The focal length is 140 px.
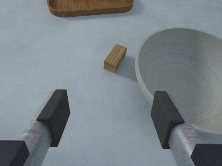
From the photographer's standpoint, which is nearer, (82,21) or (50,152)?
(50,152)

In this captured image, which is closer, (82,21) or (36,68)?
(36,68)

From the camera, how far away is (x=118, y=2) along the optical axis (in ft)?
0.934

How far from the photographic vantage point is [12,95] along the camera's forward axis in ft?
0.567

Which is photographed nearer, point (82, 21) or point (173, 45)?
point (173, 45)

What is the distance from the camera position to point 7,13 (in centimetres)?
25.0

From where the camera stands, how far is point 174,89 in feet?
0.618

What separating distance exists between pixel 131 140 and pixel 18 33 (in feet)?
0.754

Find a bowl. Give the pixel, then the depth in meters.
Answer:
[186,74], 0.203 meters

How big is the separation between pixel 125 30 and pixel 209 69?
14.0 cm

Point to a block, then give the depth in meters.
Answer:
(115, 58), 0.191 meters

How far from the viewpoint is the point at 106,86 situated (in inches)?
7.42

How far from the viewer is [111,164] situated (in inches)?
5.61

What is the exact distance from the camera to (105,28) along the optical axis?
0.247 m

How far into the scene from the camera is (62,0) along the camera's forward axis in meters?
0.276

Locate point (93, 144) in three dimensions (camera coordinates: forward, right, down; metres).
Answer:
(0.151, -0.018, 0.064)

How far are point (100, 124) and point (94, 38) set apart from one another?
13.7 centimetres

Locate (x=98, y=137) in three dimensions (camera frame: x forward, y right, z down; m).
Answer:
(0.155, -0.013, 0.059)

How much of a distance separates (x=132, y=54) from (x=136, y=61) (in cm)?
6.9
